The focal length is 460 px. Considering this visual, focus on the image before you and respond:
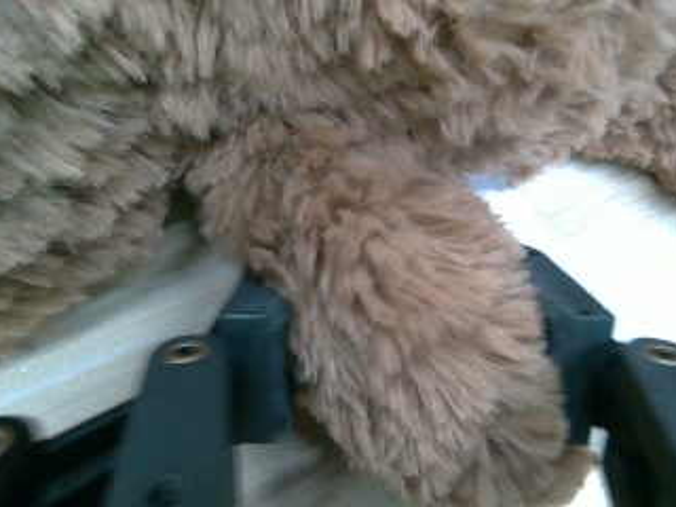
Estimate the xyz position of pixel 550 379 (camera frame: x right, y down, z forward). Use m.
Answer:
(0.033, 0.020, 0.070)

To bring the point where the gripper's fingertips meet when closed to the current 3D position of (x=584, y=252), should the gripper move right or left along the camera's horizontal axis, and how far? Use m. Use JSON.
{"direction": "right", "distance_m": 0.055}

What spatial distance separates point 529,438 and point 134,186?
79mm

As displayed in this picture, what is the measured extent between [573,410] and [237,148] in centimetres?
7.1

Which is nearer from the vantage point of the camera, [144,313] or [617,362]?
[617,362]

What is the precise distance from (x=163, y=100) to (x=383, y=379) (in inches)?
2.16

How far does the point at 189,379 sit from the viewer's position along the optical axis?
2.44 inches

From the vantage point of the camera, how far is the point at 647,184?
0.479ft

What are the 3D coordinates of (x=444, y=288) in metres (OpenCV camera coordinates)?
(0.017, 0.005, 0.071)

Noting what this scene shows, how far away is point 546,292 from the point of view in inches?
2.95

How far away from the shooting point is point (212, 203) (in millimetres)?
84

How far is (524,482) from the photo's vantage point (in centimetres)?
7.0

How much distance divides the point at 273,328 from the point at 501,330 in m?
0.04

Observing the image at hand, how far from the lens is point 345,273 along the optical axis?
0.07m

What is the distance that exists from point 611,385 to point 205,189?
7.4 cm

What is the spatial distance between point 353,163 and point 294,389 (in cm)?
4.0

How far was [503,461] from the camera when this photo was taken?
0.07 meters

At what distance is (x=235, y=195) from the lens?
0.08m

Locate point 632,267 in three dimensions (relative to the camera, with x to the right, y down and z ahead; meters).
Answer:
(0.089, 0.004, 0.134)

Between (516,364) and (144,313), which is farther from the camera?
(144,313)

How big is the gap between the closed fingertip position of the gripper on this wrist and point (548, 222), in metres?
0.05

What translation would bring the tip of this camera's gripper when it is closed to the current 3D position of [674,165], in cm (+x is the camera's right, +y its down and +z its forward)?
(8.5, -3.4, 1.8)

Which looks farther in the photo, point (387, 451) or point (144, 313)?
point (144, 313)

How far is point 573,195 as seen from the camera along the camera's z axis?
13.7cm

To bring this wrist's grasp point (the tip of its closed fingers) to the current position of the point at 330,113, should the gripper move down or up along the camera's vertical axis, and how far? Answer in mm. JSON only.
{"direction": "up", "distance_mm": 32}
